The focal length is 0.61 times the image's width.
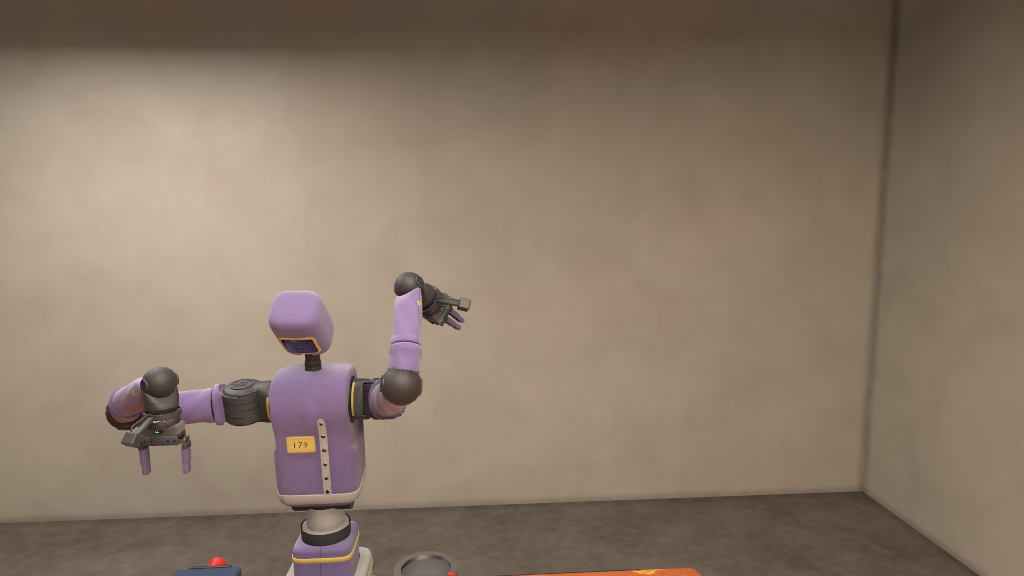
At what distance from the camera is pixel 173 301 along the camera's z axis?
301.0 centimetres

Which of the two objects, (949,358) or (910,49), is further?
(910,49)

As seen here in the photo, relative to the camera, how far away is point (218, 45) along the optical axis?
287.9 centimetres

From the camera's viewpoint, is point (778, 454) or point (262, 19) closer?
point (262, 19)

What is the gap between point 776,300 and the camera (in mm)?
3216

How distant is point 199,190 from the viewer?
2.954 metres

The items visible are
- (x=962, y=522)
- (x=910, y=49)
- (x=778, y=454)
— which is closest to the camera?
(x=962, y=522)

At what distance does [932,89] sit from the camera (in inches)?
111.58

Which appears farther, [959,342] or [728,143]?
[728,143]

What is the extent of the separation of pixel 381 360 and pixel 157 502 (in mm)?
1314

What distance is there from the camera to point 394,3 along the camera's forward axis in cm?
290.9

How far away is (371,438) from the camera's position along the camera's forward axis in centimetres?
316.1

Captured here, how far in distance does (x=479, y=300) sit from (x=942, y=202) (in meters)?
2.126

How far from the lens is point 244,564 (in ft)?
8.916

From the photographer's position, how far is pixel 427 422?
317.0 cm

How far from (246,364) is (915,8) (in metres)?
3.577

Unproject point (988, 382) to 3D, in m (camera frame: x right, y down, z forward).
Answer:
(1.921, 0.381, 2.550)

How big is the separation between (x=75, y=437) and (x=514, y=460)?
2.136 m

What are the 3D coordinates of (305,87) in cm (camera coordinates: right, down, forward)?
(-95.6, -92.8, 292.8)

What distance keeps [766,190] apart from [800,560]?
1.709 meters

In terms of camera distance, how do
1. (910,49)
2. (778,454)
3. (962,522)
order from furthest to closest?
(778,454)
(910,49)
(962,522)

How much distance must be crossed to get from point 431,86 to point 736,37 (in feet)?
4.852

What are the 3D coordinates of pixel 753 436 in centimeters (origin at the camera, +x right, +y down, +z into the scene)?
(126.0, 77.5, 330.1)
